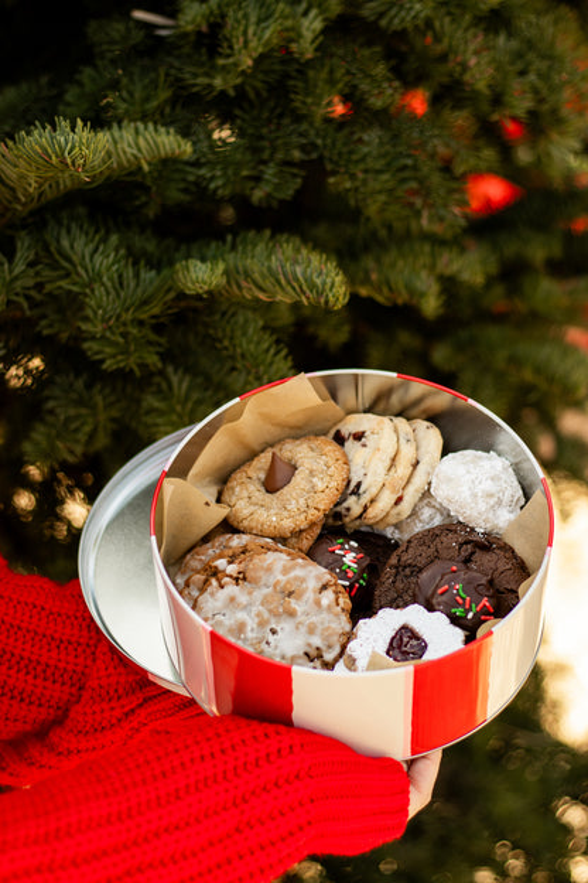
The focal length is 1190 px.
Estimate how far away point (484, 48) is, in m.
0.630
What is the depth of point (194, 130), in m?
0.632
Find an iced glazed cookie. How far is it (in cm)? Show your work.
Pixel: (273, 603)
Edge pixels: (185, 565), (348, 637)
Size in the image = sqrt((348 - 185)^2 + (637 - 565)^2) = 178 px
Physical size: about 9.3 cm
Depth = focal length * physical size / size in the image = 1190 * 9.3 / 178 = 62.2 cm
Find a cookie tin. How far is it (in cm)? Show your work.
Pixel: (399, 689)
Edge pixels: (274, 720), (515, 435)
Size in the image = sqrt((515 - 274)^2 + (720 - 435)^2) = 373 px
Physical size: about 18.0 cm
Depth = focal length * physical size / size in the image = 1190 * 18.0 / 373 = 57.4 cm
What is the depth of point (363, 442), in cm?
69.7
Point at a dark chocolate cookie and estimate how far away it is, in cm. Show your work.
Pixel: (457, 552)
Edge pixels: (383, 569), (523, 562)
Size in the image = sqrt((523 - 383)^2 + (569 - 562)^2) = 140 px
Physical size: about 7.7 cm
Depth = focal length * physical size / size in the image = 1190 * 7.7 / 140 = 65.5 cm
